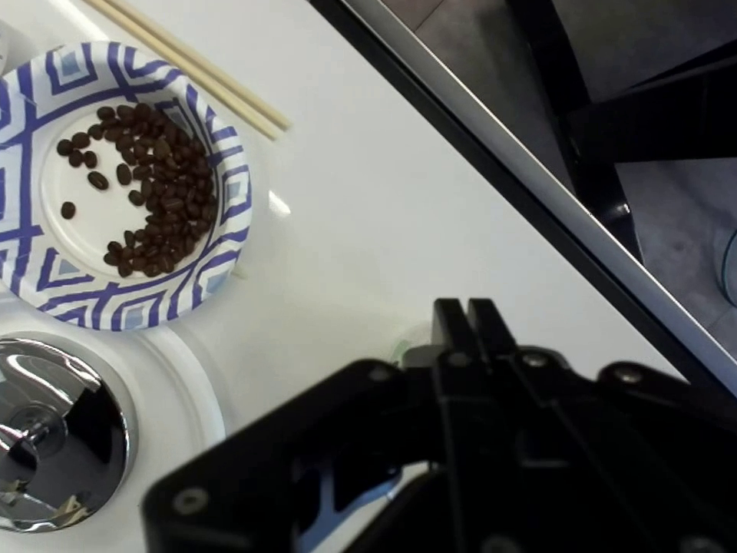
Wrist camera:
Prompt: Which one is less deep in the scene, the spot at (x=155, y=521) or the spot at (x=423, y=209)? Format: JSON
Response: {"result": "spot at (x=155, y=521)"}

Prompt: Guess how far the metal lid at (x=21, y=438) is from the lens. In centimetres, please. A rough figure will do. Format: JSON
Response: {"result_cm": 34}

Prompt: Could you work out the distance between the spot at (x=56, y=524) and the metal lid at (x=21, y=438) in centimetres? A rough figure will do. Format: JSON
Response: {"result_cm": 6}

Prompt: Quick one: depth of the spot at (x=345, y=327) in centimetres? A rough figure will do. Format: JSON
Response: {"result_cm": 36}

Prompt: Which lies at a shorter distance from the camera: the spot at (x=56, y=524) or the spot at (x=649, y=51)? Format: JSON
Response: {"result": "spot at (x=56, y=524)"}

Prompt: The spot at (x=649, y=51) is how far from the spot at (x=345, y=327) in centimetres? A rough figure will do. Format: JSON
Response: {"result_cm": 104}

